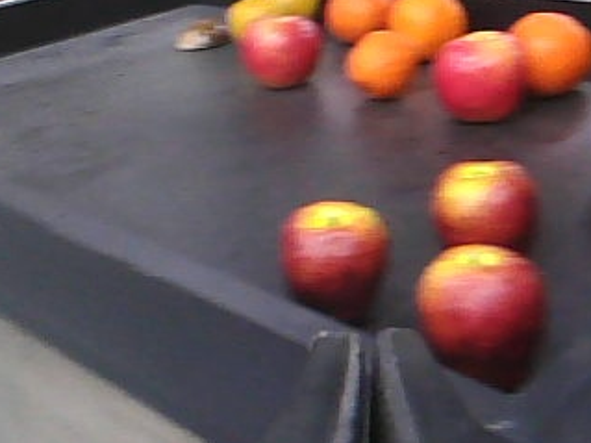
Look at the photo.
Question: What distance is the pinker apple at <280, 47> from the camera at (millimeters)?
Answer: around 1074 millimeters

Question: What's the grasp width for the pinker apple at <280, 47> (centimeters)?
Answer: around 9.5 centimeters

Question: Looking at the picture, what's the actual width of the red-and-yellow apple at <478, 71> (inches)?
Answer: around 3.6 inches

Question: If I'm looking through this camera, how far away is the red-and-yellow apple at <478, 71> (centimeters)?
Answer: around 90.0 centimeters

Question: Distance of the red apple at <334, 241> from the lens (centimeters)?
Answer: around 57.9 centimeters

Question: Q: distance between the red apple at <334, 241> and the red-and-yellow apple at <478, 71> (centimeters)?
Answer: around 37.5 centimeters

